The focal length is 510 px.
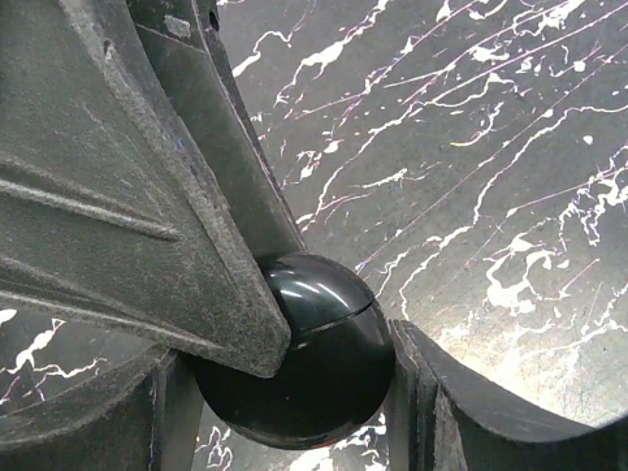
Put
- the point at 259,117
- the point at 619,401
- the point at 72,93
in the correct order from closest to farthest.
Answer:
1. the point at 72,93
2. the point at 619,401
3. the point at 259,117

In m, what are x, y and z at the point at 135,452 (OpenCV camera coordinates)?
(-0.030, 0.037, 0.084)

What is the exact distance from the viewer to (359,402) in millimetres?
116

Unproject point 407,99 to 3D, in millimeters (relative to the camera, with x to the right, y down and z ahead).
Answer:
(58, -83, 319)

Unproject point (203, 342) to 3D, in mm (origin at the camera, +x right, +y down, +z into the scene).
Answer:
(-23, 23, 108)

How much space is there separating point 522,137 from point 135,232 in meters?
0.253

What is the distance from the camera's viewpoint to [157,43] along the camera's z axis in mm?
125

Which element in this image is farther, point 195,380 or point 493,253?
point 493,253

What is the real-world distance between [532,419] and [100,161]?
88 millimetres

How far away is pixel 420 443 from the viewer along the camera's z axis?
0.101 meters

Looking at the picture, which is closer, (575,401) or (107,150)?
(107,150)

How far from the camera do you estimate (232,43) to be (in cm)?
36.3

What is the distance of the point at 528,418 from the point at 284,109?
0.947 ft

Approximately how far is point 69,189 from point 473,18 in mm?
302

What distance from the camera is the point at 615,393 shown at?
0.240 metres

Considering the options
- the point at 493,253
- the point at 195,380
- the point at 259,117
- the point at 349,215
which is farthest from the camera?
the point at 259,117

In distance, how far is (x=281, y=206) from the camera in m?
0.133

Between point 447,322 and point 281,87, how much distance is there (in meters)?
0.185

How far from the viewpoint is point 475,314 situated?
267 mm

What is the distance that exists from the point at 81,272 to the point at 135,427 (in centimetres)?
3.8

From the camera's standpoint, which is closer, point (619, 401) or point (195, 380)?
point (195, 380)

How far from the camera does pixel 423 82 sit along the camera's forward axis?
32.1cm

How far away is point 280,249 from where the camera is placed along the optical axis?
13.2 cm
